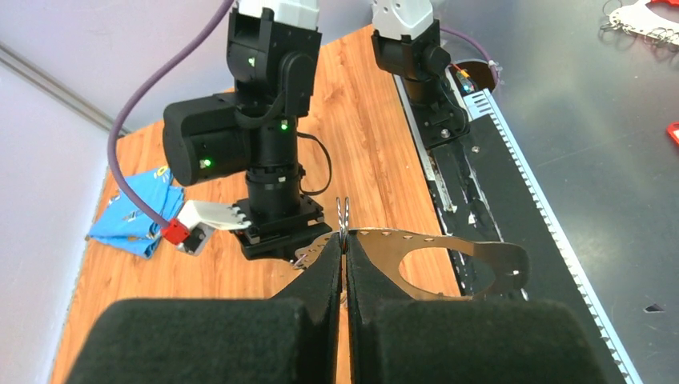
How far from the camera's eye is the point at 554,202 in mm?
420

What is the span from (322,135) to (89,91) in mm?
618

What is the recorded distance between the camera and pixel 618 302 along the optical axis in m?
0.352

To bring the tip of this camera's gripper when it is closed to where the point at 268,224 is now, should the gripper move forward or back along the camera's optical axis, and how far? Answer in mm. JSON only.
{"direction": "forward", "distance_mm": 207}

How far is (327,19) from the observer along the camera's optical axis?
749 mm

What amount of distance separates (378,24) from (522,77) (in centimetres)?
24.3

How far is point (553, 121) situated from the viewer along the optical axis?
468 mm

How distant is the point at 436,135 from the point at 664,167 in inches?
10.57

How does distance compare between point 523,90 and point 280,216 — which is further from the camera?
point 523,90

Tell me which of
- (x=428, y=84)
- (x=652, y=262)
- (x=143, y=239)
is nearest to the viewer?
(x=652, y=262)

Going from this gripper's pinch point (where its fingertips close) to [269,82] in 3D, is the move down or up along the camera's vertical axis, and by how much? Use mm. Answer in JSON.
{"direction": "up", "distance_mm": 116}

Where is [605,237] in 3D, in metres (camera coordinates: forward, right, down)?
(0.383, 0.292, 0.047)

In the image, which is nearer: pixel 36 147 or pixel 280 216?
pixel 280 216

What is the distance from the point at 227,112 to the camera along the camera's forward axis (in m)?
0.298

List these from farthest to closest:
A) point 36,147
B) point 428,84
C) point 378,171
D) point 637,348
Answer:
point 36,147, point 378,171, point 428,84, point 637,348

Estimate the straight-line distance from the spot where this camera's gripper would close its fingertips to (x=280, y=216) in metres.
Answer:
0.226

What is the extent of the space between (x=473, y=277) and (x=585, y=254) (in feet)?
0.404

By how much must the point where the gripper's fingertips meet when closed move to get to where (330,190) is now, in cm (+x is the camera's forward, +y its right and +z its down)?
(40.6, -2.4, -2.6)

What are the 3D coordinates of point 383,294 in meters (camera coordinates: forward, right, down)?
(0.085, 0.009, 0.024)

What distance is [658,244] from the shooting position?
0.362 m

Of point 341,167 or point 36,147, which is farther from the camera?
point 36,147

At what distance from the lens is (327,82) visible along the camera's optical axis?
0.680 meters

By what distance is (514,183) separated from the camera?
0.448m

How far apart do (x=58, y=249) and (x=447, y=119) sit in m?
0.790

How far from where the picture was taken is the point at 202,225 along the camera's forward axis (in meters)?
0.344

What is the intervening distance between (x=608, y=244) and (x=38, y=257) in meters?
0.927

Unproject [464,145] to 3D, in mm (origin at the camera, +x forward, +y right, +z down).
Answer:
(500, 172, -73)
